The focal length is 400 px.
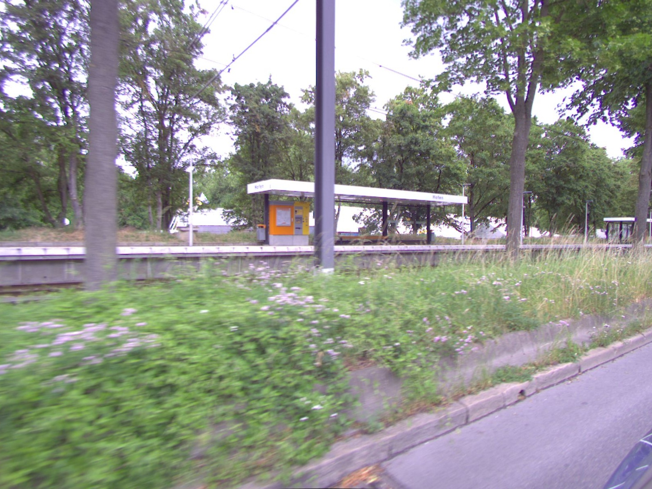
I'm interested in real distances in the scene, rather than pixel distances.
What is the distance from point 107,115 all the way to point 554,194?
135 ft

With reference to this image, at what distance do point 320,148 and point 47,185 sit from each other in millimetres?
21759

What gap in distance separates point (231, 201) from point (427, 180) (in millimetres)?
14914

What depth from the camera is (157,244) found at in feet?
55.2

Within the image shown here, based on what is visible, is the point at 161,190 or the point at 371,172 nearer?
the point at 161,190

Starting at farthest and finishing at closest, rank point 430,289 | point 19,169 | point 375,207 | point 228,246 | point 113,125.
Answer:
point 375,207
point 19,169
point 228,246
point 430,289
point 113,125

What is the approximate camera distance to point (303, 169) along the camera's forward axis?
92.1ft

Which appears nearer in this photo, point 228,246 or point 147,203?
point 228,246

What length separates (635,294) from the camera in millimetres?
6862

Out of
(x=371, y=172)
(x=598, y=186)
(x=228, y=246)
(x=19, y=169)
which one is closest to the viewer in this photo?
(x=228, y=246)

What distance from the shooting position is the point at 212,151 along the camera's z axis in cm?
2363

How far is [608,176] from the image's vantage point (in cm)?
4340

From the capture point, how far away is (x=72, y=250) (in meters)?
12.7

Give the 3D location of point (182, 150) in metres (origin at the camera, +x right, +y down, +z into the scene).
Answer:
(-8.21, -5.20, 23.10)

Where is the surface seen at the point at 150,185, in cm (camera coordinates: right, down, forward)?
(-857, -279, 1977)

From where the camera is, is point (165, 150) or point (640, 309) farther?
point (165, 150)

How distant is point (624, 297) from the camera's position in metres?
6.91

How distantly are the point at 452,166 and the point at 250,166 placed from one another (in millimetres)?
14118

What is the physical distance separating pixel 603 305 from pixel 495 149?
30.8 meters

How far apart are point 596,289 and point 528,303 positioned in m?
1.47

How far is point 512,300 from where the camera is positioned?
545 cm

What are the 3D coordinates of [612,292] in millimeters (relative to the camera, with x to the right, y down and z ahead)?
(4716, 765, 6651)

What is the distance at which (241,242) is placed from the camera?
18.9 m
